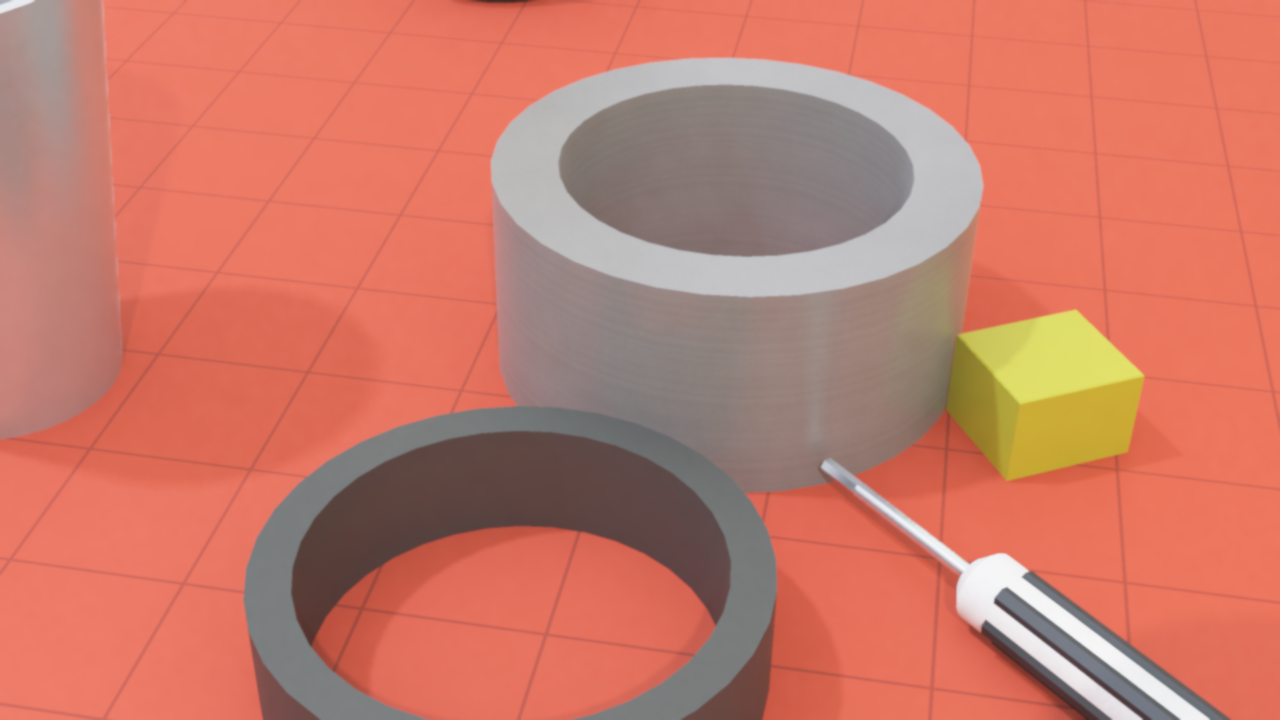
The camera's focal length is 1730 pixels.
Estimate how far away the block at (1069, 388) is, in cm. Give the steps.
Physical span ~ 4.1 cm
Endpoints: (950, 414), (1141, 373)
Span in pixels = sqrt((1141 - 950)**2 + (414 - 373)**2) = 195 px
Depth = focal length * physical span / span in pixels = 1730 * 4.1 / 195 = 36.4 cm
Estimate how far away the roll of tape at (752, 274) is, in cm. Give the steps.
Physical span ~ 9.9 cm
Endpoints: (494, 237), (965, 306)
Span in pixels = sqrt((965 - 494)**2 + (306 - 237)**2) = 476 px
Depth = focal length * physical span / span in pixels = 1730 * 9.9 / 476 = 36.0 cm
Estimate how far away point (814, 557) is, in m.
0.339
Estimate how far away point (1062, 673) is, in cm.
30.0
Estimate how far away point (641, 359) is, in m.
0.340
